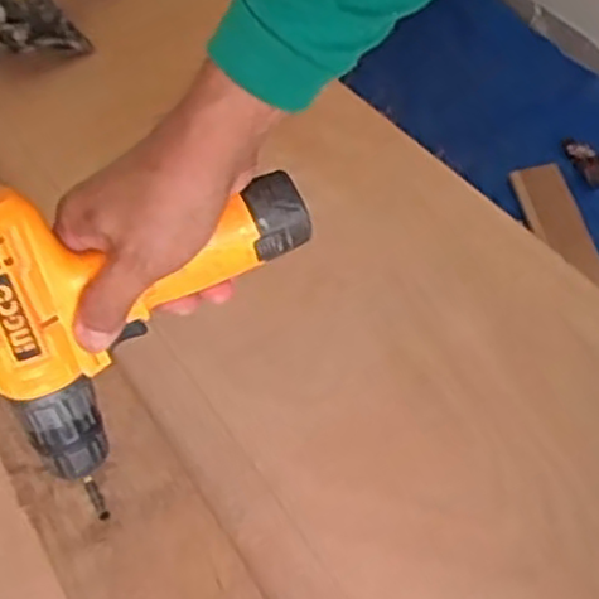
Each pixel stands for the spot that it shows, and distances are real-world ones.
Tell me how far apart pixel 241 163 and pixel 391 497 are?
250mm

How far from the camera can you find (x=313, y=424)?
63.1 cm

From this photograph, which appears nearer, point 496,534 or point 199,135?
point 199,135

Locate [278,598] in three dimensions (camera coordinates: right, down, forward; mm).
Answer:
(-11, 187, 544)

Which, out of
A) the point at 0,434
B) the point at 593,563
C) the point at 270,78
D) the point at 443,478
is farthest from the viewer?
the point at 0,434

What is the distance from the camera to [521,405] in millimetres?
600

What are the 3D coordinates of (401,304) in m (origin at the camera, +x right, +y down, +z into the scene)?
(0.086, 0.004, 0.700)

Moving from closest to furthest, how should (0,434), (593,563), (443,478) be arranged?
(593,563) < (443,478) < (0,434)

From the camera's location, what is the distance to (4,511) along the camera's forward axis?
61.6 cm

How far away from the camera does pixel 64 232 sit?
49.9 cm

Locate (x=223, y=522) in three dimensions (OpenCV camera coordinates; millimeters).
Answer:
(-48, 148, 582)

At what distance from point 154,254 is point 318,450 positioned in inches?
8.34

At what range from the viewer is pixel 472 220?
2.440ft

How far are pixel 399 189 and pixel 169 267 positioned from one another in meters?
0.35

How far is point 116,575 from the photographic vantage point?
22.07 inches

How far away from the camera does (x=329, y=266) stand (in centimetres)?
74.3

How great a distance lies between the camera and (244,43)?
1.432 ft

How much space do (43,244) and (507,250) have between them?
1.260 feet

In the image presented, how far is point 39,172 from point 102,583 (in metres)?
0.49

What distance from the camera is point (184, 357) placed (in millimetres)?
697

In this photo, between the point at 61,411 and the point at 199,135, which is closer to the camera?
the point at 199,135

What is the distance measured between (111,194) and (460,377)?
0.958 ft
